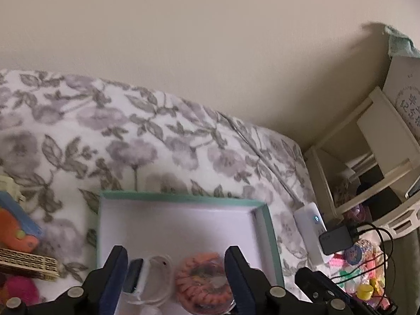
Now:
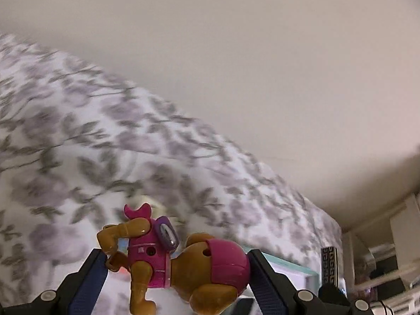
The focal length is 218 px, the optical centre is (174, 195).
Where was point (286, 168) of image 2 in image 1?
[195, 90]
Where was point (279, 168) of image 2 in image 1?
[185, 93]
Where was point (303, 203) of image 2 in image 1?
[230, 124]
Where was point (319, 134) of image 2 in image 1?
[217, 37]
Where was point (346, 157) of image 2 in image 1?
[267, 56]
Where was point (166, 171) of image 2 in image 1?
[27, 138]
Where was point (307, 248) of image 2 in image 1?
[247, 174]
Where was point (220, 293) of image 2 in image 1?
moved
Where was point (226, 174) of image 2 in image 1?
[103, 117]
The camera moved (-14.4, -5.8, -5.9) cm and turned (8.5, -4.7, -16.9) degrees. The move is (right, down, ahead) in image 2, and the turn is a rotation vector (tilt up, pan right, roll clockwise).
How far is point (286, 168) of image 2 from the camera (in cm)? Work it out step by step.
Same point in image 1: (195, 90)
Lens distortion: too large to triangulate
Depth by eye ~ 46.5 cm
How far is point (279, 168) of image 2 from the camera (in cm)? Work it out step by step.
Same point in image 1: (185, 93)
Lens distortion: too large to triangulate
Depth by eye ~ 46.8 cm
